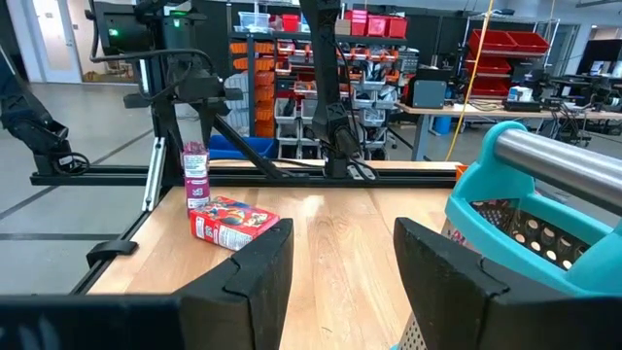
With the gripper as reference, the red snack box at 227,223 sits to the left.
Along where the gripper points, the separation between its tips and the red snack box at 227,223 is 32.1 cm.
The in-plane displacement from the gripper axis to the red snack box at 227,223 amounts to 13.8 cm to the left and 17.4 cm down.
